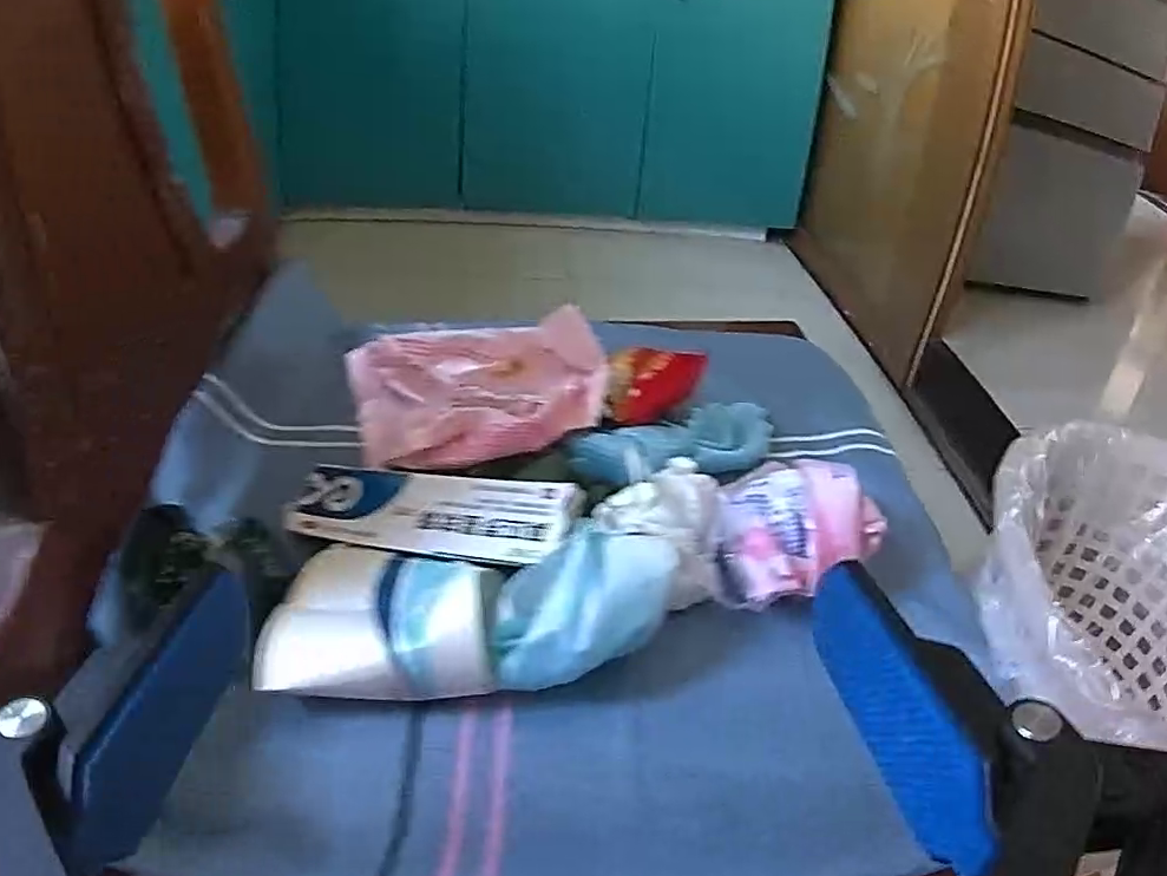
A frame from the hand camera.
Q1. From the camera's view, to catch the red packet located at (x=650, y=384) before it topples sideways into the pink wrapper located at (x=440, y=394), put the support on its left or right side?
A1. left

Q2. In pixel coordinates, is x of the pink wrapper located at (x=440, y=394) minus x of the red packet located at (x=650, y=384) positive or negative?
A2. negative

